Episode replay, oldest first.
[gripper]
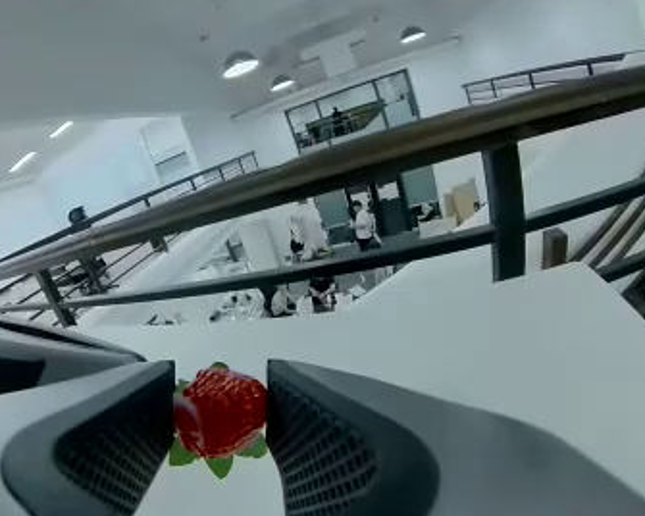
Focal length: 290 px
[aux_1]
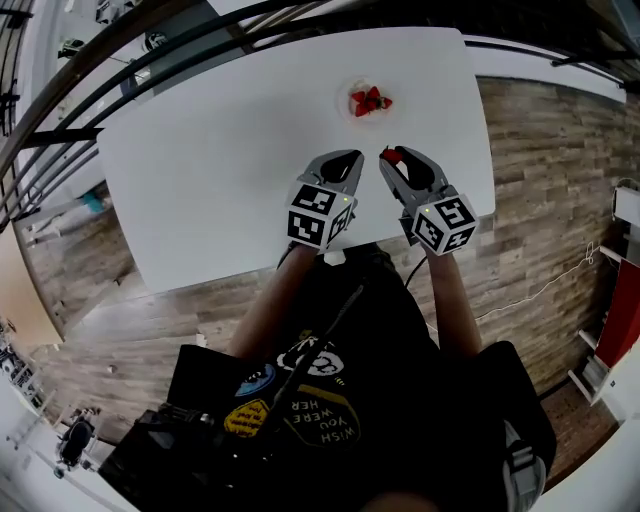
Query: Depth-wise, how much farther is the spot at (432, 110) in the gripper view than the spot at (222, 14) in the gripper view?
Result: 10.3 feet.
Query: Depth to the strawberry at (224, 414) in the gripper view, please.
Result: 0.3 feet.
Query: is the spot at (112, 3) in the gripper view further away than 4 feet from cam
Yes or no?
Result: Yes.
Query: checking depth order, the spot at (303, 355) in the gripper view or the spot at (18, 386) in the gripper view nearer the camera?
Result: The spot at (18, 386) in the gripper view.
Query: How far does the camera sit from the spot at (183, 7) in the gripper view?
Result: 9.0 feet.
